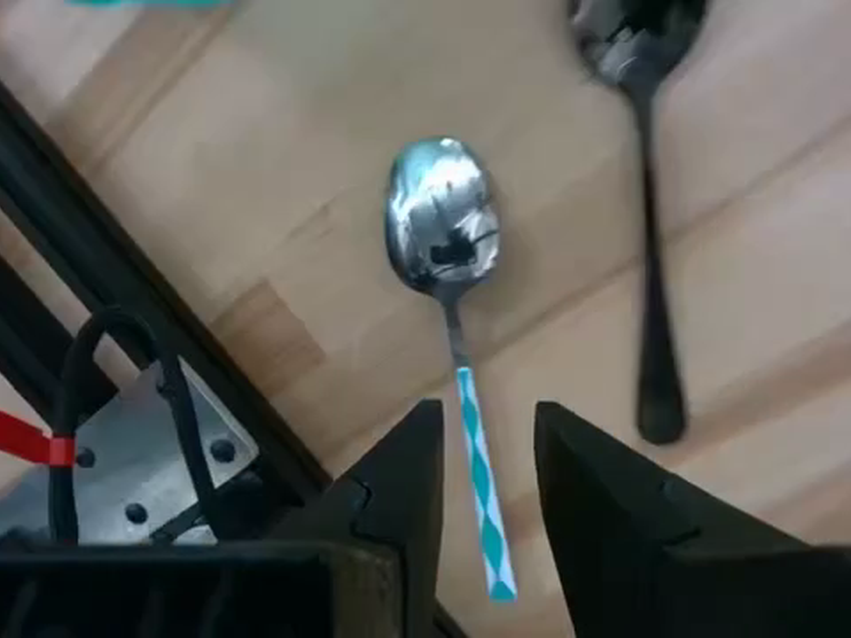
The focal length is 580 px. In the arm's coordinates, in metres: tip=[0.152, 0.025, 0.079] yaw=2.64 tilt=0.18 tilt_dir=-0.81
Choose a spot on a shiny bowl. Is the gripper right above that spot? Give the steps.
Shiny bowl: pixel (442, 202)
Spot straight below the gripper: (515, 302)
Gap right in the image ≈ -0.024 m
Gap up in the image ≈ 0.035 m
Image right, in the arm's axes = (cos(yaw), sin(yaw)) = (cos(2.64), sin(2.64)) = (-0.877, 0.481)
Image up, in the arm's axes = (-sin(yaw), cos(yaw)) = (-0.481, -0.877)
Move = gap right × image right + gap up × image up = -0.024 × (-0.877, 0.481) + 0.035 × (-0.481, -0.877) = (0.004, -0.042) m
New position = tip + move = (0.152, 0.025) + (0.004, -0.042) = (0.156, -0.017) m
Distance to move = √(0.004² + (-0.042)²) = 0.042 m
Lined up (within 0.02 m)? 0.042 ≥ 0.02, so no
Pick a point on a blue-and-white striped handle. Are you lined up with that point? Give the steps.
Blue-and-white striped handle: pixel (470, 426)
Spot straight below the gripper: (515, 302)
Gap right in the image ≈ -0.014 m
Gap up in the image ≈ -0.044 m
Image right, in the arm's axes = (cos(yaw), sin(yaw)) = (cos(2.64), sin(2.64)) = (-0.877, 0.481)
Image up, in the arm's axes = (-sin(yaw), cos(yaw)) = (-0.481, -0.877)
Move = gap right × image right + gap up × image up = -0.014 × (-0.877, 0.481) + (-0.044) × (-0.481, -0.877) = (0.033, 0.032) m
New position = tip + move = (0.152, 0.025) + (0.033, 0.032) = (0.185, 0.057) m
Distance to move = √(0.033² + 0.032²) = 0.046 m
Lined up (within 0.02 m)? 0.046 ≥ 0.02, so no
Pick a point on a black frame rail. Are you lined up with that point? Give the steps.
Black frame rail: pixel (77, 266)
Spot straight below the gripper: (515, 302)
Gap right in the image ≈ -0.153 m
Gap up in the image ≈ 0.012 m
Image right, in the arm's axes = (cos(yaw), sin(yaw)) = (cos(2.64), sin(2.64)) = (-0.877, 0.481)
Image up, in the arm's axes = (-sin(yaw), cos(yaw)) = (-0.481, -0.877)
Move = gap right × image right + gap up × image up = -0.153 × (-0.877, 0.481) + 0.012 × (-0.481, -0.877) = (0.128, -0.084) m
New position = tip + move = (0.152, 0.025) + (0.128, -0.084) = (0.280, -0.059) m
Distance to move = √(0.128² + (-0.084)²) = 0.153 m
Lined up (within 0.02 m)? 0.153 ≥ 0.02, so no
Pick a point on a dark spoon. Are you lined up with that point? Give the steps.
Dark spoon: pixel (658, 364)
Spot straight below the gripper: (515, 302)
Gap right in the image ≈ 0.049 m
Gap up in the image ≈ -0.019 m
Image right, in the arm's axes = (cos(yaw), sin(yaw)) = (cos(2.64), sin(2.64)) = (-0.877, 0.481)
Image up, in the arm's axes = (-sin(yaw), cos(yaw)) = (-0.481, -0.877)
Move = gap right × image right + gap up × image up = 0.049 × (-0.877, 0.481) + (-0.019) × (-0.481, -0.877) = (-0.034, 0.040) m
New position = tip + move = (0.152, 0.025) + (-0.034, 0.040) = (0.118, 0.065) m
Distance to move = √((-0.034)² + 0.040²) = 0.052 m
Lined up (within 0.02 m)? 0.052 ≥ 0.02, so no
